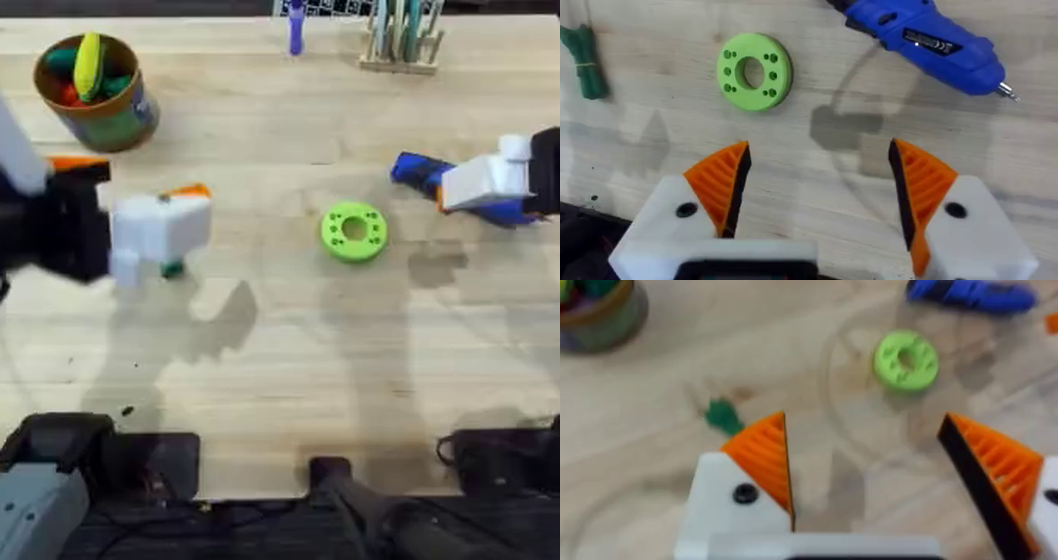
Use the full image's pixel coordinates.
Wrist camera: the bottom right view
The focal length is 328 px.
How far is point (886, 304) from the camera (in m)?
0.506
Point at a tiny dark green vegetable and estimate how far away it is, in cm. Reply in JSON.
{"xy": [723, 418], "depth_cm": 38.5}
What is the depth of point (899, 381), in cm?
44.9
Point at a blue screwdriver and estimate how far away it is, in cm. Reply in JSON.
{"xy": [971, 293], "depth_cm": 48.2}
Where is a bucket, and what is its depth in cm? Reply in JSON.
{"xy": [584, 310], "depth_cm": 30.6}
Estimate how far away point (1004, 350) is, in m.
0.529
